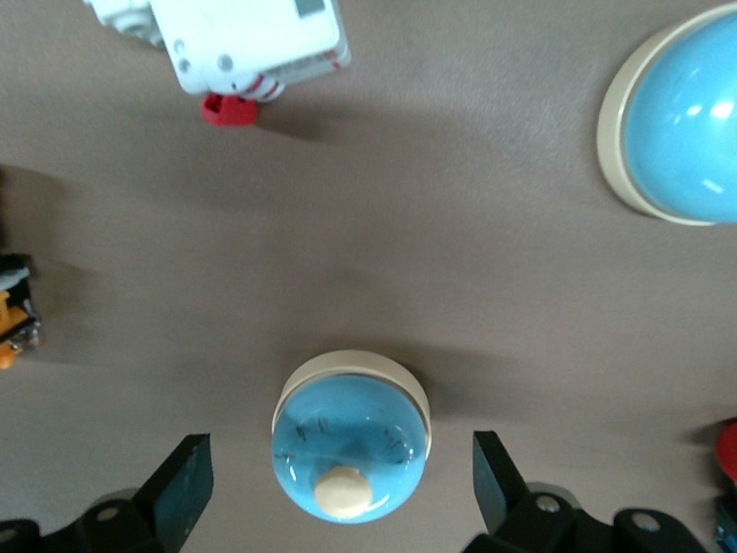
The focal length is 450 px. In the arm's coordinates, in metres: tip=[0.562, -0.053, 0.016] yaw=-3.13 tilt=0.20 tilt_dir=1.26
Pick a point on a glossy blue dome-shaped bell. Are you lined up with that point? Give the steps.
Glossy blue dome-shaped bell: at (351, 417)
Spot straight below the gripper: (341, 440)
Error right in the picture ≈ 0.004 m
Error up in the picture ≈ 0.015 m
Picture right, in the arm's axes = (cos(yaw), sin(yaw)) = (cos(-3.13), sin(-3.13)) = (-1.000, -0.012)
Picture up, in the arm's axes = (-sin(yaw), cos(yaw)) = (0.012, -1.000)
Move = error right × picture right + error up × picture up = 0.004 × (-1.000, -0.012) + 0.015 × (0.012, -1.000) = (-0.004, -0.015) m
Goal = tip + move = (0.562, -0.053) + (-0.004, -0.015) = (0.558, -0.068) m
Length of the move = √((-0.004)² + (-0.015)²) = 0.016 m
Lined up (within 0.02 m)? 0.016 < 0.02, so yes
